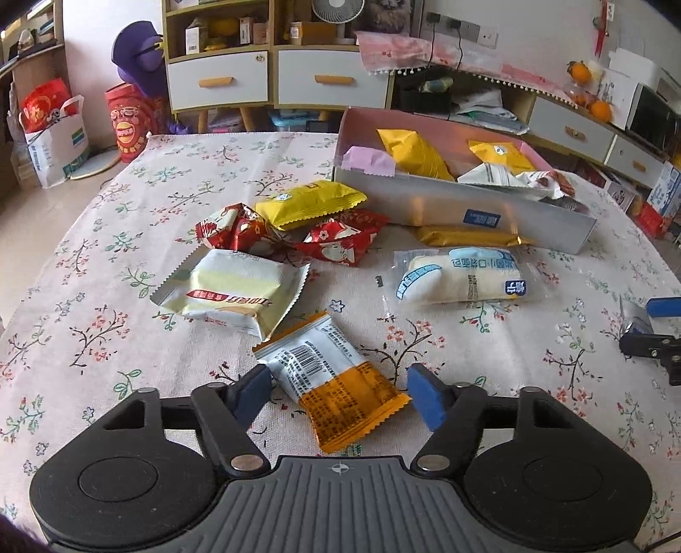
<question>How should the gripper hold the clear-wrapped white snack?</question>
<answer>Gently, without squashing it</answer>
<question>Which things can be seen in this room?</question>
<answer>Wrapped snacks, an open box, a patterned cloth, a small fan, drawers, bags and a black gripper are in view.</answer>
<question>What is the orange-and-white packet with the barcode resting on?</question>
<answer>The table's cloth cover</answer>
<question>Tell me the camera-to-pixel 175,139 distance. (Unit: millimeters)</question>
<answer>roughly 382 millimeters</answer>
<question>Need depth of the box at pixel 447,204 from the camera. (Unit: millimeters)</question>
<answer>roughly 235 millimeters</answer>
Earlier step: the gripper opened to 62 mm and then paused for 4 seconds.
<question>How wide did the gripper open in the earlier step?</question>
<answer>The gripper opened to 62 mm.</answer>
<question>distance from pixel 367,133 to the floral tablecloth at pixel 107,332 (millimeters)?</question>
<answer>roughly 360 millimeters</answer>
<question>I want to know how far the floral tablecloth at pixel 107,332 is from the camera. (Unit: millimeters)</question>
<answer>roughly 168 millimeters</answer>
